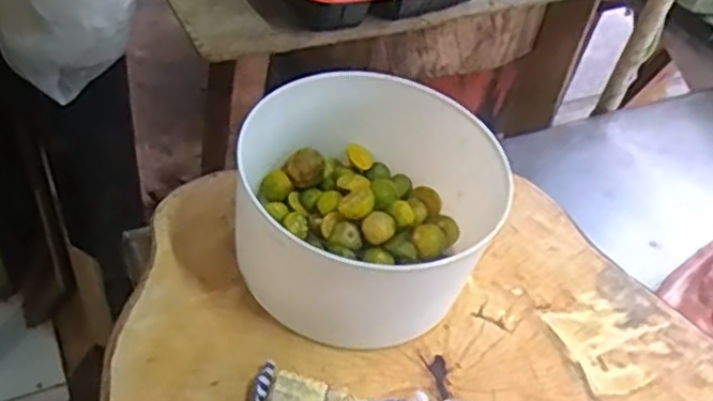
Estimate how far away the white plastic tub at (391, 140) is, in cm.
47.8
